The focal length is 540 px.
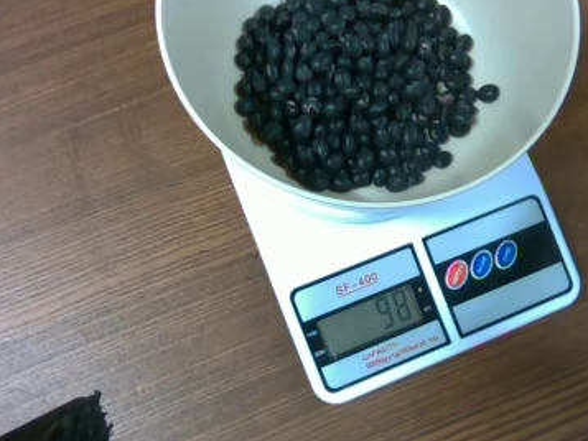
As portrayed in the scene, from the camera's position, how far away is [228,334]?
28.8cm

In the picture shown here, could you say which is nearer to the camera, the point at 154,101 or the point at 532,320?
the point at 532,320

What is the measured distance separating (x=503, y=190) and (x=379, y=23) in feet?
0.348

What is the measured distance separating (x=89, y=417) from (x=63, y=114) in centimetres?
26.3

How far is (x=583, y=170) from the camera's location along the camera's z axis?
0.294 meters

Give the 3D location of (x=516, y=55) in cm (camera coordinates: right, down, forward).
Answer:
(10.5, -7.8, 24.3)

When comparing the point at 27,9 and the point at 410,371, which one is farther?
the point at 27,9

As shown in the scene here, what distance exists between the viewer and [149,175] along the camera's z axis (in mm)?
311

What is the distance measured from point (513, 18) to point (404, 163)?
85 millimetres

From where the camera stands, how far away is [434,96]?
0.852 ft

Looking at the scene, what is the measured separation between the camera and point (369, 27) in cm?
26.5

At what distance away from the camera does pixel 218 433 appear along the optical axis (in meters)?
0.278

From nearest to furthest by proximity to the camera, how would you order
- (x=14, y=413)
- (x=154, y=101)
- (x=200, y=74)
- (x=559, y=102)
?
(x=559, y=102), (x=200, y=74), (x=14, y=413), (x=154, y=101)

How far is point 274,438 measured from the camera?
0.275 meters

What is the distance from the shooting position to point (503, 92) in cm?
25.0

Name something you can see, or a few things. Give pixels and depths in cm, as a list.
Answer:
- scale [333,376]: 26.3 cm
- display [371,321]: 26.6 cm

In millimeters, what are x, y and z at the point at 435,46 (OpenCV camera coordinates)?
(72, -88, 267)

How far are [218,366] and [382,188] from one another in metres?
0.127
